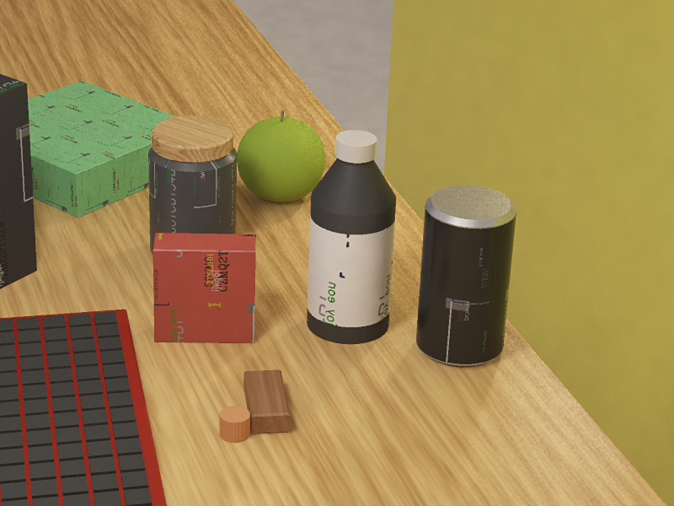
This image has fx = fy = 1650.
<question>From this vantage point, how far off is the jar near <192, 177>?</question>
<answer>1.295 m or so.</answer>
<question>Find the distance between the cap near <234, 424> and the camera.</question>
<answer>Roughly 1.115 m.</answer>
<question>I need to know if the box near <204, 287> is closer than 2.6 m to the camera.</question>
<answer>yes</answer>
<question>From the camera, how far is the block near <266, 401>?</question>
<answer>It's about 1.139 m away.</answer>
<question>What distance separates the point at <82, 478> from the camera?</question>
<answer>Maybe 1.051 m.</answer>
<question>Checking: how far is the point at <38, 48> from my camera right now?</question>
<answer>1.769 m or so.</answer>
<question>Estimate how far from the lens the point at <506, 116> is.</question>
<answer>Its depth is about 1.934 m.</answer>
